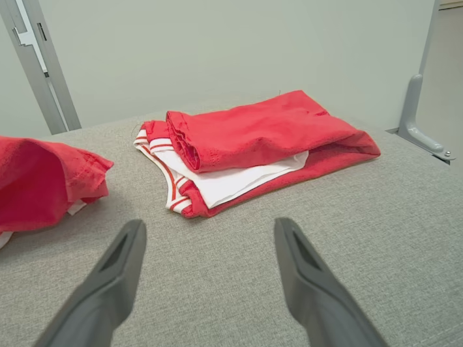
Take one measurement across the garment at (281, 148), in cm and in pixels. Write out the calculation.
Real size ≈ 20.6 cm
Endpoints: (162, 172), (362, 132)
Apparent size = sqrt((362 - 162)^2 + (172 - 132)^2) = 204 px
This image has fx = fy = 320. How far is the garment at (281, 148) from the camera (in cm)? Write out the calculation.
Depth = focal length * real size / apparent size = 320 * 20.6 / 204 = 32.3 cm
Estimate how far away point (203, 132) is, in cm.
34.9
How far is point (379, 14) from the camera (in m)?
0.831
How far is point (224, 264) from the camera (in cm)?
24.5
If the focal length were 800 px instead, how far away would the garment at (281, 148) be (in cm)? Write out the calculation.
Depth = focal length * real size / apparent size = 800 * 20.6 / 204 = 80.8 cm
